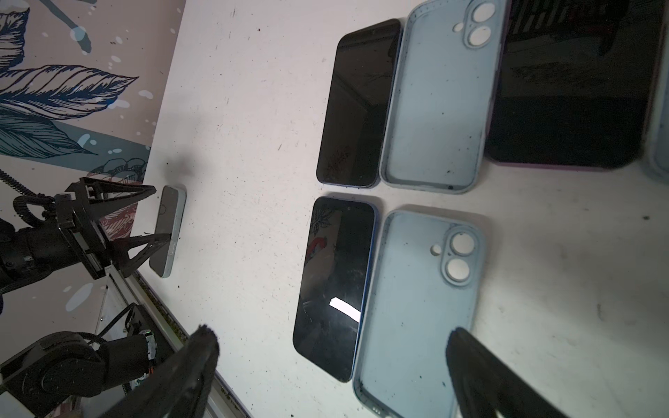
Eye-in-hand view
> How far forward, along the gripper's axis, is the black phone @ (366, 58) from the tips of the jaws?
Roughly 7.9 inches ahead of the tips.
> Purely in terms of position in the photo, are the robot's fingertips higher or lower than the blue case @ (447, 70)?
In the photo, the robot's fingertips appear lower than the blue case @ (447, 70).
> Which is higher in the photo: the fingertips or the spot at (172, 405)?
The fingertips are higher in the photo.
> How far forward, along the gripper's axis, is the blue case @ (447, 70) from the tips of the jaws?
Roughly 6.0 inches ahead of the tips.
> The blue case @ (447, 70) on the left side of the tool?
no
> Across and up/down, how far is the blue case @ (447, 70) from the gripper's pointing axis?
Go 3.7 inches right and 3.7 inches up.
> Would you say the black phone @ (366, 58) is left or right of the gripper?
Right, as far as I can tell.
